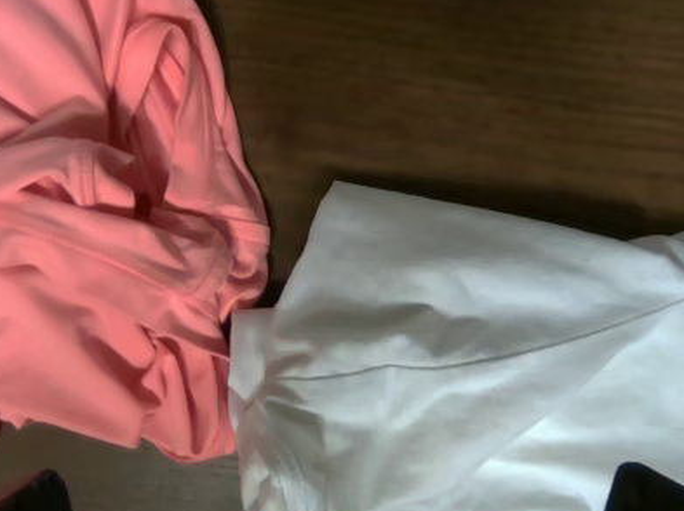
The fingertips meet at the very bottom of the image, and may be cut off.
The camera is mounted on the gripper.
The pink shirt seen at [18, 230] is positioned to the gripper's left.
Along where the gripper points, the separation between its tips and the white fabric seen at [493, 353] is 12.1 cm.
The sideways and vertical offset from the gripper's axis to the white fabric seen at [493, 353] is 6.7 cm right and 4.8 cm down.
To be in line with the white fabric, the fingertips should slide 6.7 cm right.
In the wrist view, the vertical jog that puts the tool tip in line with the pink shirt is 0.1 cm up.
